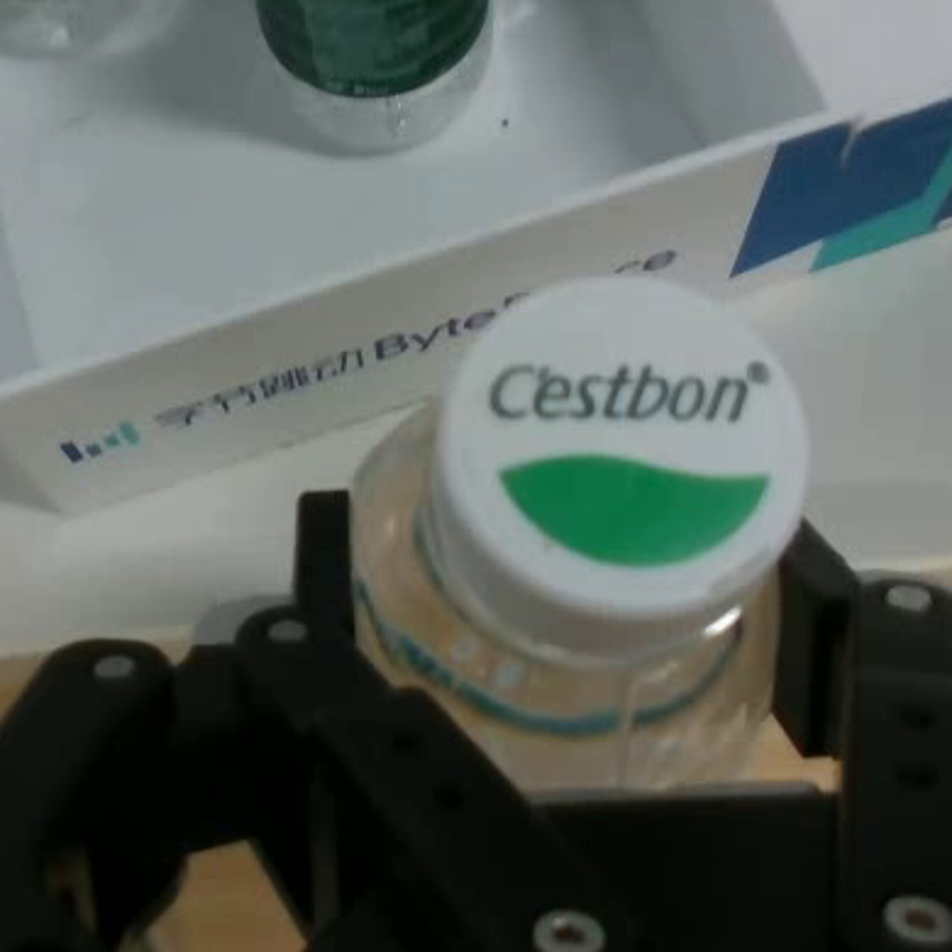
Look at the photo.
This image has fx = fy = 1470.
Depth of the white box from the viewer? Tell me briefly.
Roughly 0.393 m from the viewpoint.
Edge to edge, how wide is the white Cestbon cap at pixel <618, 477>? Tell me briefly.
Maybe 0.035 m.
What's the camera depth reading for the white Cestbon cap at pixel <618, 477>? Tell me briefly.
About 0.142 m from the camera.
